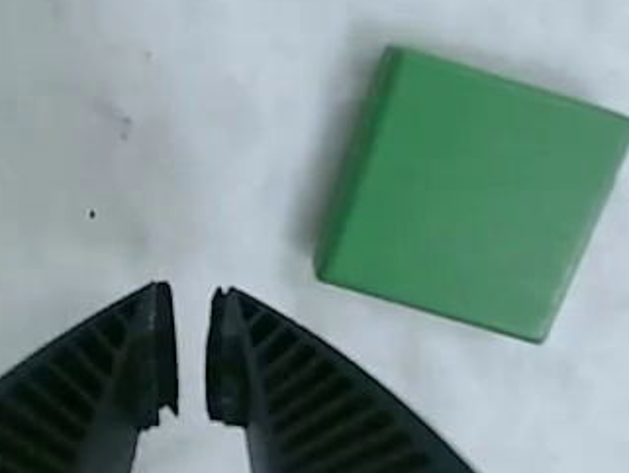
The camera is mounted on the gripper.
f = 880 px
Question: Check whether the green square measures more than 2.3 inches from side to side.
Answer: no

Question: What's the camera depth reading for the green square? No need to be exact. Spell it out.
Answer: five inches

